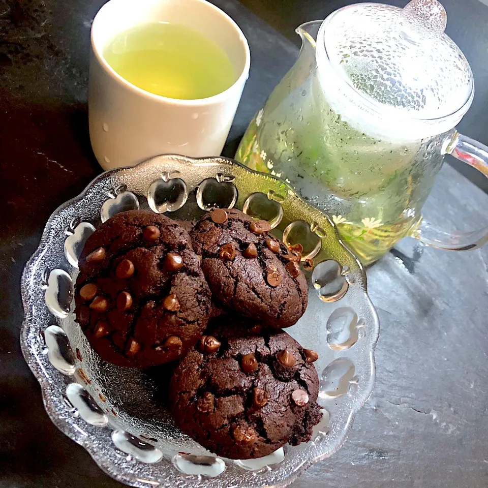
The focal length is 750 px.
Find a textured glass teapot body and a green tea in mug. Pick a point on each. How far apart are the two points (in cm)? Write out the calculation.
Textured glass teapot body: pixel (341, 157), depth ~ 35.8 cm
Green tea in mug: pixel (171, 61), depth ~ 39.9 cm
Offset across the image ~ 10.2 cm
Depth offset = 39.9 - 35.8 = 4.1 cm
Total distance = sqrt(offset across the image**2 + depth offset**2) = sqrt(10.2**2 + 4.1**2) = 11.0 cm
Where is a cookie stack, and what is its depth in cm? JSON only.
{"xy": [205, 323], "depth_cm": 32.4}
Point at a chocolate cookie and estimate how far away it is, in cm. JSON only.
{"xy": [140, 290], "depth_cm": 31.5}
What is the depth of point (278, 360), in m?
0.330
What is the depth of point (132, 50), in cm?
38.6
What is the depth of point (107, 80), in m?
0.344
